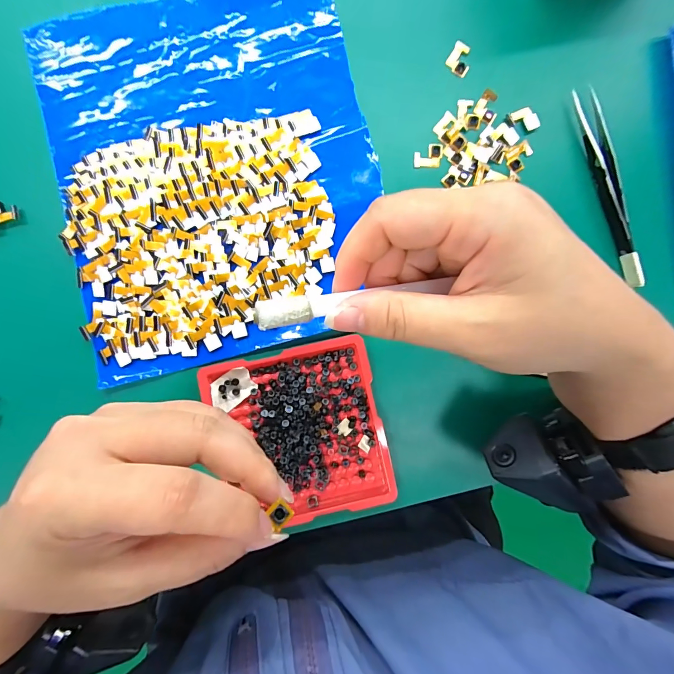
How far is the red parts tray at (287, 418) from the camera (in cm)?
21.1
